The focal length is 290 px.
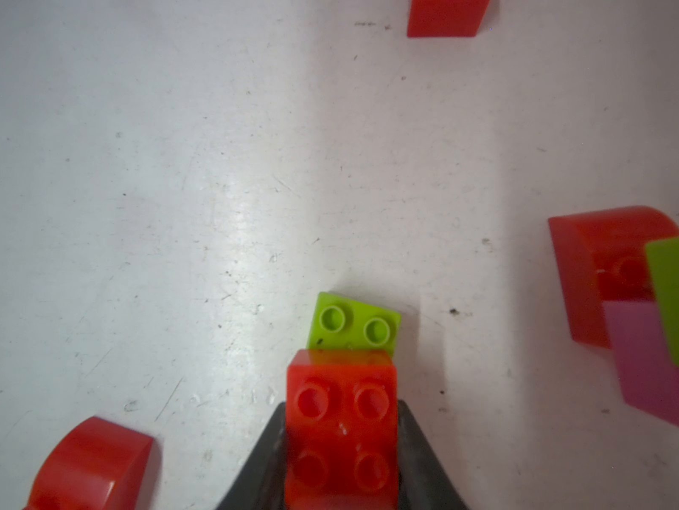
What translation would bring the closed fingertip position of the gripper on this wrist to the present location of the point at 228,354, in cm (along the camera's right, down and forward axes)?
(-5.3, -0.8, 3.6)

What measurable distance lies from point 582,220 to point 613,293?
0.03 meters

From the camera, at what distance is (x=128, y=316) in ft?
0.45

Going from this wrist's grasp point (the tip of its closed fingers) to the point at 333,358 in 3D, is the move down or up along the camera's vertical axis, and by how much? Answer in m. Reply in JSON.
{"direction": "up", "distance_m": 0.021}

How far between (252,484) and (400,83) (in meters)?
0.15

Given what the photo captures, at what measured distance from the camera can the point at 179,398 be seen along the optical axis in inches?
5.16

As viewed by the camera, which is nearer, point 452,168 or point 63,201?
point 452,168

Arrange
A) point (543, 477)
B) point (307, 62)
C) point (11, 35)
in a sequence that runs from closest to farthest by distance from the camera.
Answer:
1. point (543, 477)
2. point (307, 62)
3. point (11, 35)

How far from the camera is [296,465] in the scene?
0.07 metres

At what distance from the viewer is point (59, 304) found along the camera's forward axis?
0.14 metres

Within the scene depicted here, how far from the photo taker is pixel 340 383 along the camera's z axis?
0.261ft

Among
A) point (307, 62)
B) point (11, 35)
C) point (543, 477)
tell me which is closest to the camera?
point (543, 477)

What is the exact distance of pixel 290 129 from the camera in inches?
5.48

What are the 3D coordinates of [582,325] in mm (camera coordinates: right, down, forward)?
(93, 25, 107)

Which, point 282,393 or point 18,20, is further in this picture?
point 18,20

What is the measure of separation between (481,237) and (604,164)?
0.199 ft

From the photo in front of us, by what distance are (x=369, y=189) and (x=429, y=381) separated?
8.3cm

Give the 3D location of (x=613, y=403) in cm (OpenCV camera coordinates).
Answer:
(11.0, 5.5, 11.2)

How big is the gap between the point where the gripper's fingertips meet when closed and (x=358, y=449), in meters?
0.02

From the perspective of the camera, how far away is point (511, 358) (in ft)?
0.39

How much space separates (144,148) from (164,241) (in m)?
0.05

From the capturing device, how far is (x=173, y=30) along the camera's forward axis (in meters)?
0.15

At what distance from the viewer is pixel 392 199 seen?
0.13 m

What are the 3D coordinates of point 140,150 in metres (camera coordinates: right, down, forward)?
(-0.101, -0.050, 0.147)

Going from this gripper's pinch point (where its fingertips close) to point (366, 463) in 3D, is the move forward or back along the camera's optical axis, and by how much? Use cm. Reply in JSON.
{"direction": "back", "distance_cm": 2.0}

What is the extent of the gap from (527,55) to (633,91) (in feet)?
0.16
